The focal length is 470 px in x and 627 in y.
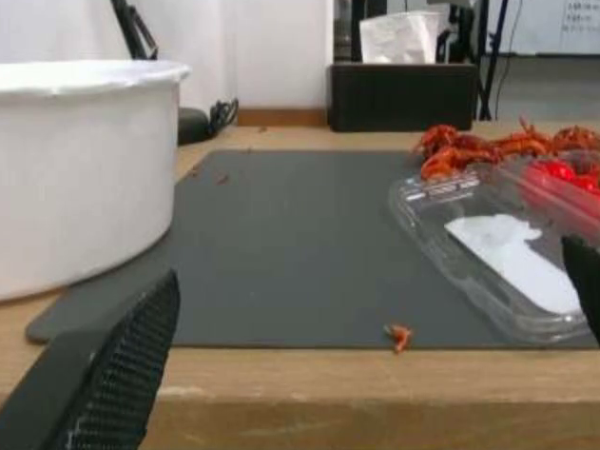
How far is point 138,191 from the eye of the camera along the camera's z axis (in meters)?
0.288

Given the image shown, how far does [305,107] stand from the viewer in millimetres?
772

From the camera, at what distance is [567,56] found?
8.020 feet

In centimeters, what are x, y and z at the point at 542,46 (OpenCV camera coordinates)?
(133.0, -73.6, 243.8)

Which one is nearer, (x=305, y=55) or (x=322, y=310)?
(x=322, y=310)

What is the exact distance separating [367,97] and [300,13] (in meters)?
0.154

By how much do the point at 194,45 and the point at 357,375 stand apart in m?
0.674

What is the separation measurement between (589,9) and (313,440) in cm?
283.2

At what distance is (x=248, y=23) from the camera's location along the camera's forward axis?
0.747 meters

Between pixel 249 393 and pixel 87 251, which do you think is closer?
pixel 249 393

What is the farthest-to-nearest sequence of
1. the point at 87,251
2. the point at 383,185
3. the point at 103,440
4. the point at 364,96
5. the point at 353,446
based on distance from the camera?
1. the point at 364,96
2. the point at 383,185
3. the point at 87,251
4. the point at 353,446
5. the point at 103,440

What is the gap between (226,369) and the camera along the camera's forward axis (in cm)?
21.4

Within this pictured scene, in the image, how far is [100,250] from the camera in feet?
0.921

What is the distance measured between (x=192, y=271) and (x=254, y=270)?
3.9 centimetres

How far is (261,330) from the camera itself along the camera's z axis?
237 mm

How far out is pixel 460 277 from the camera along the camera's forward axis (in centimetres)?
26.9

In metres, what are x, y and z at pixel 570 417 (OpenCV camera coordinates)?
(0.114, 0.061, 0.187)

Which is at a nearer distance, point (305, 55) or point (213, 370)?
point (213, 370)

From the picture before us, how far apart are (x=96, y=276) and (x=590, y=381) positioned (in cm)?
27.1

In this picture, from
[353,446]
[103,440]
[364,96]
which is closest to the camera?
[103,440]

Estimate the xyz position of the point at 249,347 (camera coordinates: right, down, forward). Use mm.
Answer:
(-24, 45, 227)

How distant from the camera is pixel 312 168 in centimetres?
51.0

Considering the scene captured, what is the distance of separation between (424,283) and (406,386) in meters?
0.082
